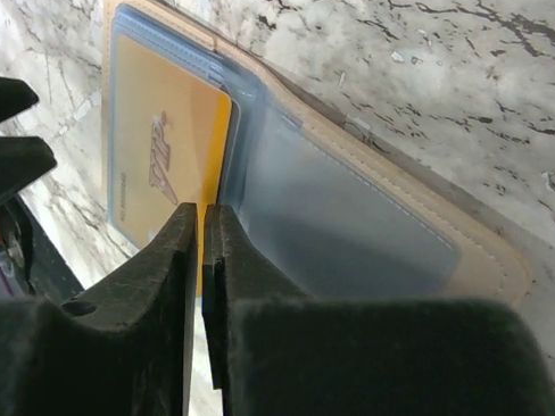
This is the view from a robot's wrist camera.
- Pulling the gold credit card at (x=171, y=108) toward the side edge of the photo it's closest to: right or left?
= left
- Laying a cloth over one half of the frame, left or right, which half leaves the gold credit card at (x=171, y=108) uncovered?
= right
